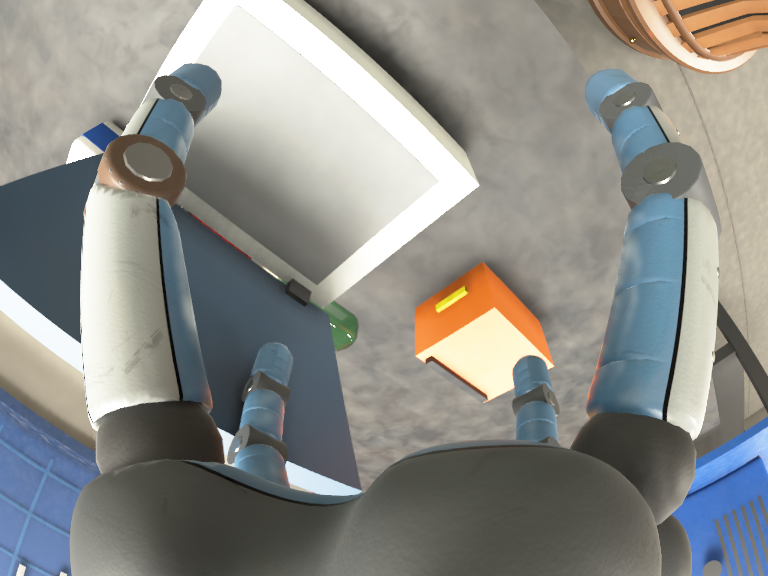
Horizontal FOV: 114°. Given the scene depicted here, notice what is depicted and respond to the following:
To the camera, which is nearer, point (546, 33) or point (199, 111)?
point (199, 111)

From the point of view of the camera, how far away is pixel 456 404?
64.3 cm

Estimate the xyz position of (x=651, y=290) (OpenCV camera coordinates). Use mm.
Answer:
(47, 0, 57)

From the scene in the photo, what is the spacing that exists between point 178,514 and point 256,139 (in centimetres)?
29.3

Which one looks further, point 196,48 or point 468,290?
point 468,290

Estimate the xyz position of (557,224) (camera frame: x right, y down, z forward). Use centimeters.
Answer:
(19.9, -7.3, 40.9)

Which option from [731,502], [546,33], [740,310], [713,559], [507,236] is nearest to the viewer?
[546,33]

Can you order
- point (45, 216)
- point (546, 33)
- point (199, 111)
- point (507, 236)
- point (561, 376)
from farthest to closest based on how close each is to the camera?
point (561, 376) → point (507, 236) → point (546, 33) → point (45, 216) → point (199, 111)

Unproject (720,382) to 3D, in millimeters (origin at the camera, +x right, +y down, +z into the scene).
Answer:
(1719, 483, 1410)

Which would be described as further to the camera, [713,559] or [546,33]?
[713,559]

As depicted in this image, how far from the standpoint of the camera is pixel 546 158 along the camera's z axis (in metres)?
0.36

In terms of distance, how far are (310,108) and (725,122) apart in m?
1.64

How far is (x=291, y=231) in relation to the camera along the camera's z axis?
13.20 inches

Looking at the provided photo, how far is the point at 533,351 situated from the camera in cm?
42.9

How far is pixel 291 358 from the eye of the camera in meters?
0.22

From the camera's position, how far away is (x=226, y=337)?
0.23m

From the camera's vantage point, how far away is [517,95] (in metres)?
0.32

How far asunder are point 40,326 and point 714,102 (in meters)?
1.76

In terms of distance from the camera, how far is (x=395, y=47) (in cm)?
30.0

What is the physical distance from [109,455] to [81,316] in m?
0.03

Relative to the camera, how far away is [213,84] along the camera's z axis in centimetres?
11.6

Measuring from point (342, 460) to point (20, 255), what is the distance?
0.712 ft

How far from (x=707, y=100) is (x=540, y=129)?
1314mm
